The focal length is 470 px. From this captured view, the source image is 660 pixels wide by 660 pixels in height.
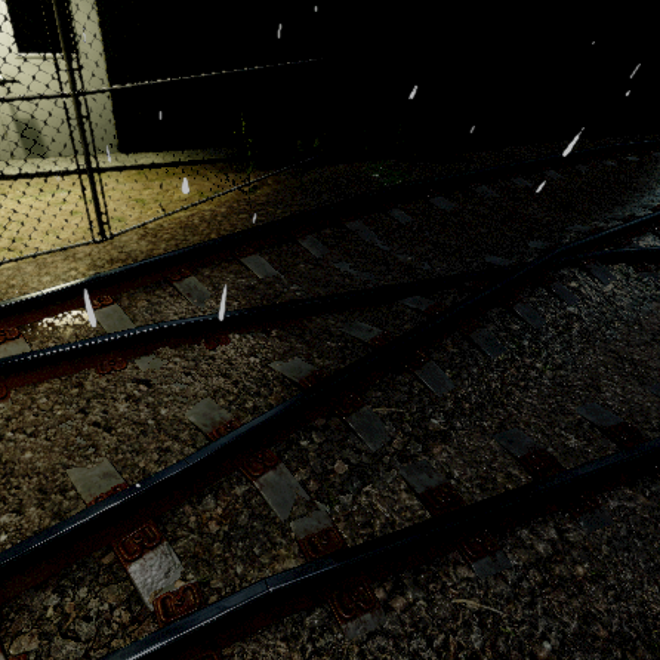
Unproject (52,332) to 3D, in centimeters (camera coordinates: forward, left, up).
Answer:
(348, 215, -2)

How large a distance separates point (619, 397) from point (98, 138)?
752 cm

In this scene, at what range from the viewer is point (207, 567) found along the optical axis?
7.25 feet

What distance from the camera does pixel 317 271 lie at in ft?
15.2

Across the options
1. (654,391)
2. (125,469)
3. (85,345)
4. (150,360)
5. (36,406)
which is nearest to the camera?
(125,469)

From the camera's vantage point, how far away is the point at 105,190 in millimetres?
6381

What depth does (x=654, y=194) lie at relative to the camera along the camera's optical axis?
25.1ft

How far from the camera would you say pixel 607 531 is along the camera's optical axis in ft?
8.91

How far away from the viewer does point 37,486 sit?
2433 mm

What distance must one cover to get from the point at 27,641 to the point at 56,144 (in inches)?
280

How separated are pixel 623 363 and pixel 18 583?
4423 mm

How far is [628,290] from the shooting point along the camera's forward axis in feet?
16.7

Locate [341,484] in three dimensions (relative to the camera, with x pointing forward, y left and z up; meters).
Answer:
(2.72, -0.05, -0.90)

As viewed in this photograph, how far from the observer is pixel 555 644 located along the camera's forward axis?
7.31 feet

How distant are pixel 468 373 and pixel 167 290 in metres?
2.60

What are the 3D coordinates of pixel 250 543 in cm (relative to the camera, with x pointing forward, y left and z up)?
(234, 41, -110)

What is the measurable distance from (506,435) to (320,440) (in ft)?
4.18

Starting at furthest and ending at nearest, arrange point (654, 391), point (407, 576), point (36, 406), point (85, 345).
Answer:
point (654, 391)
point (85, 345)
point (36, 406)
point (407, 576)

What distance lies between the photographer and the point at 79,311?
3699 millimetres

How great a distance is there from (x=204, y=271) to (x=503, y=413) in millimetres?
2826

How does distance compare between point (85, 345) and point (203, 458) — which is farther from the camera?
point (85, 345)

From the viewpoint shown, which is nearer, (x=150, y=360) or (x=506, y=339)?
(x=150, y=360)

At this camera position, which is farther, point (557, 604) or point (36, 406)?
point (36, 406)
